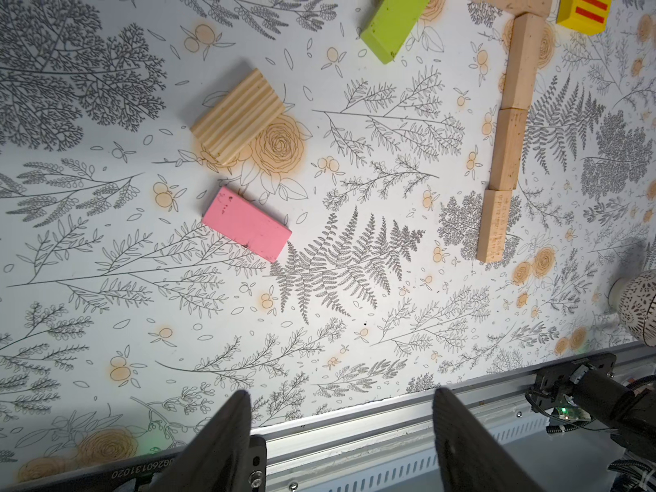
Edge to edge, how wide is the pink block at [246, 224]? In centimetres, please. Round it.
approx. 3 cm

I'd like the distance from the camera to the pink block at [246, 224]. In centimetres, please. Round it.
approx. 21 cm

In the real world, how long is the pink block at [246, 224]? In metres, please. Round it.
approx. 0.06 m

